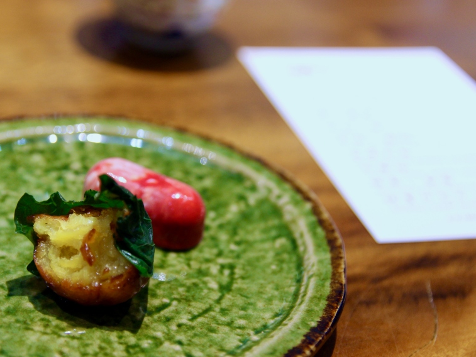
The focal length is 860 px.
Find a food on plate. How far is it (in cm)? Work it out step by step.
Location: (90, 244)
Edge pixels: (14, 216), (151, 266)
Span in the image = sqrt((151 - 14)**2 + (266 - 216)**2) = 146 px
Actual span ~ 4.5 cm
Distance = focal length * actual span / span in the image = 860 * 4.5 / 146 = 26.5 cm
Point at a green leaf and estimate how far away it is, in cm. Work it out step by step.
Location: (102, 198)
Edge pixels: (17, 203), (151, 232)
Span in the image = sqrt((151 - 17)**2 + (232 - 203)**2) = 137 px
Actual span ~ 4.3 cm
Distance = focal length * actual span / span in the image = 860 * 4.3 / 137 = 27.0 cm
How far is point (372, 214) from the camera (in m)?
0.357
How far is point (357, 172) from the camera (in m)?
0.387
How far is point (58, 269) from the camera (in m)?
0.265
